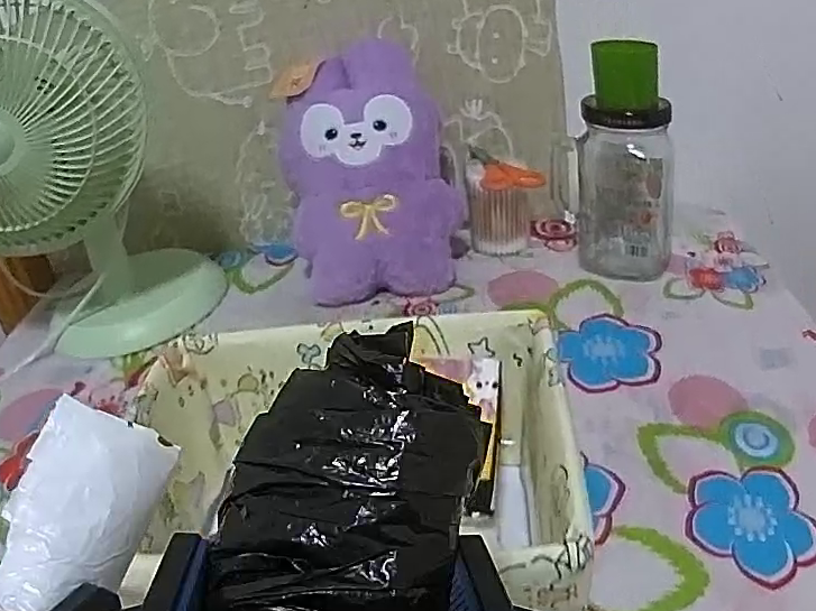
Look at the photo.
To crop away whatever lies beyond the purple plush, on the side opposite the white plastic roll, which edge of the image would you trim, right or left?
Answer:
right
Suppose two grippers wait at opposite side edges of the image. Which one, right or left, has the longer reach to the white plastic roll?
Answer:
right
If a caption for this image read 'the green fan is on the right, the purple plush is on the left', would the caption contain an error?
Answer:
yes
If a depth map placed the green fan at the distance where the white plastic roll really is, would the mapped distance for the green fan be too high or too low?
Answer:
too low
